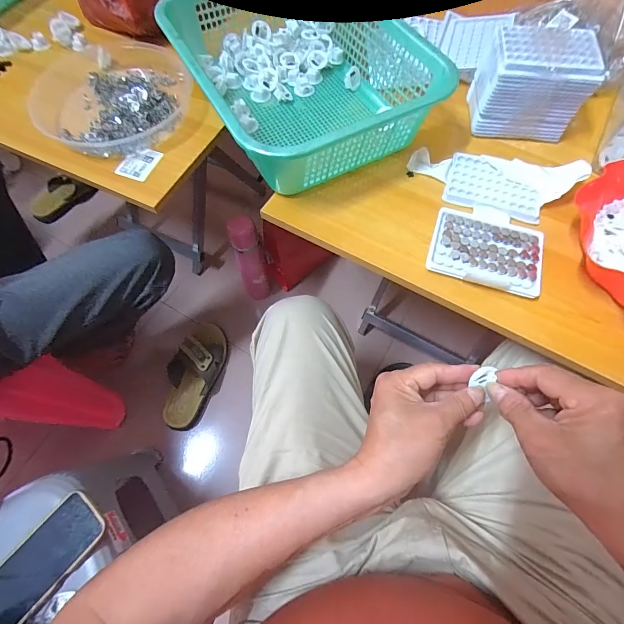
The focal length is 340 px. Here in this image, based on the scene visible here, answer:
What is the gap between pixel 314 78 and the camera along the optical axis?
1.861 feet

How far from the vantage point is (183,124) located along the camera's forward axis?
1.776ft

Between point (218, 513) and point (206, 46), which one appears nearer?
point (218, 513)

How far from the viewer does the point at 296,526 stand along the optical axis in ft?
0.842

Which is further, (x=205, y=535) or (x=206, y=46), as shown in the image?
(x=206, y=46)

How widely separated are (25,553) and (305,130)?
742 mm

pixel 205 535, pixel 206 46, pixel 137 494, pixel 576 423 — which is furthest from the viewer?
pixel 137 494

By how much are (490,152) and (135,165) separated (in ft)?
1.757

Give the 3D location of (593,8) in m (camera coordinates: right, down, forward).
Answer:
(0.437, -0.472, 0.535)

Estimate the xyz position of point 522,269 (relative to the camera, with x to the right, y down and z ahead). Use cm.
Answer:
(25.4, -5.1, 41.6)

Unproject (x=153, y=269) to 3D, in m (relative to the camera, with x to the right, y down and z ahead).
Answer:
(-0.275, -0.075, 0.600)

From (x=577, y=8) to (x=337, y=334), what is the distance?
0.635 m

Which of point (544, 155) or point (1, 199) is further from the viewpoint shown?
point (1, 199)

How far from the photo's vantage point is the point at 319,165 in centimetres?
44.1

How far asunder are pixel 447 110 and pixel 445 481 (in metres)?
0.567

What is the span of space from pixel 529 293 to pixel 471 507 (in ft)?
0.873

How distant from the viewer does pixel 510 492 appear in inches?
15.68

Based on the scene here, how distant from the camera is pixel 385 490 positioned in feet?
0.849

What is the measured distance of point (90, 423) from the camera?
2.640 ft

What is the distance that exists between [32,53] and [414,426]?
903 millimetres

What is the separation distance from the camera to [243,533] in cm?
25.9

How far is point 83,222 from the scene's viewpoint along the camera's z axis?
44.02 inches

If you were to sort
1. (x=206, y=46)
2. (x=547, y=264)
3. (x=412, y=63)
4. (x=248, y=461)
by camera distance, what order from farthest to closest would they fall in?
(x=206, y=46) → (x=412, y=63) → (x=547, y=264) → (x=248, y=461)
